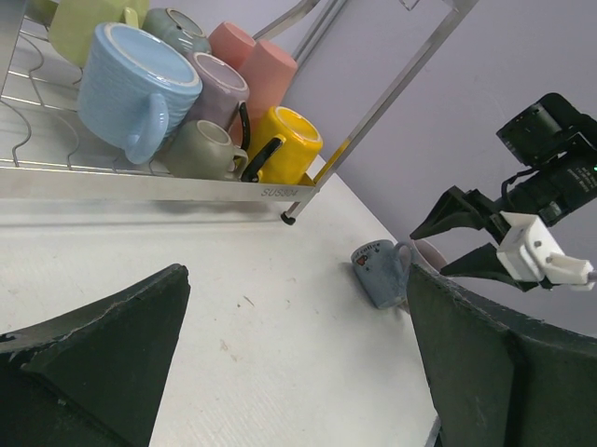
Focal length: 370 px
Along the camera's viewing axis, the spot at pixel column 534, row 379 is 6.9 centimetres out.
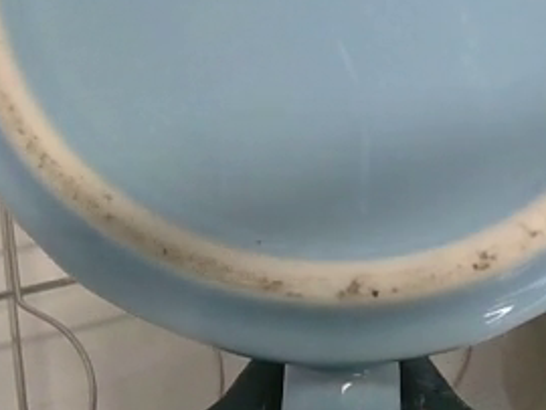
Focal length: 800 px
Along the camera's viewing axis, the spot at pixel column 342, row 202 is 8.1 centimetres out.
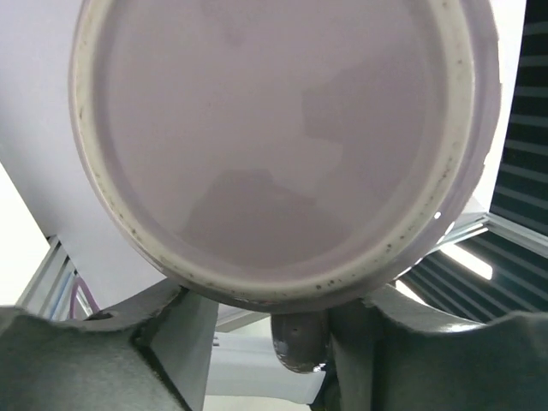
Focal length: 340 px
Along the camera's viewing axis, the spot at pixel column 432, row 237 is 7.5 centimetres out.
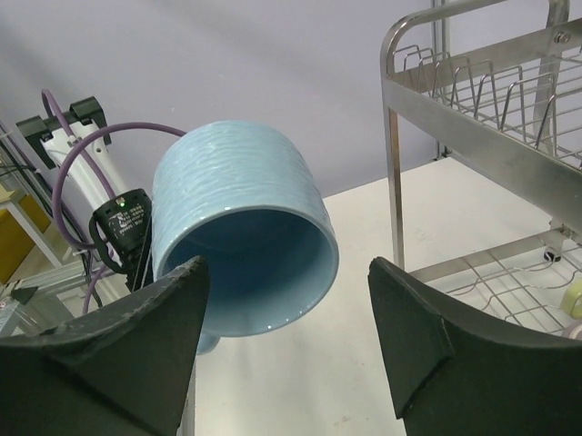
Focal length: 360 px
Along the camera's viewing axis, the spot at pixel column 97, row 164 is 41.2 centimetres out.
